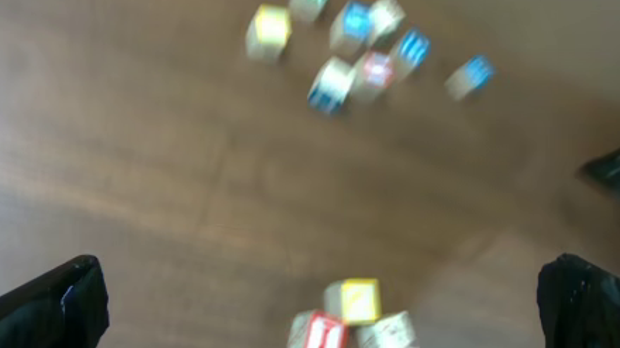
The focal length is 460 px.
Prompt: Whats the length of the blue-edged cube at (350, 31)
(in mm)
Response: 56

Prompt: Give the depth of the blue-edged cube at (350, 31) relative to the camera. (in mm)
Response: 485

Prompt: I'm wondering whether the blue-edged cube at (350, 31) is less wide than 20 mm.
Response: no

